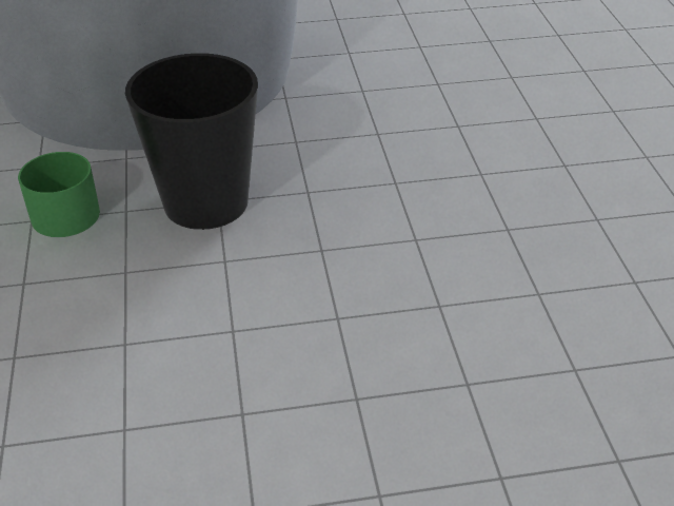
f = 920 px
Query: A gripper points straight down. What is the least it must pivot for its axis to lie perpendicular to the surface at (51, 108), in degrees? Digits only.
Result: 81
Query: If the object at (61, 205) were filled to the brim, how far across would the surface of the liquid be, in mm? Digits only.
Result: 39
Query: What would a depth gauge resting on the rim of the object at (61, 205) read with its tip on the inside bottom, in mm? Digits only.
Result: 29
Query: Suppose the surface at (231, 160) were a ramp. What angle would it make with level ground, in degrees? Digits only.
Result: 82
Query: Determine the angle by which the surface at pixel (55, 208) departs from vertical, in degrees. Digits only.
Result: 0
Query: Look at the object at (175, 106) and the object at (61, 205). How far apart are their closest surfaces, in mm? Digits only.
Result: 34
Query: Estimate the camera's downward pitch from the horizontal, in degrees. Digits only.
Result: 41
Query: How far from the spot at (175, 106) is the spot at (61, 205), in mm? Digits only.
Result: 89
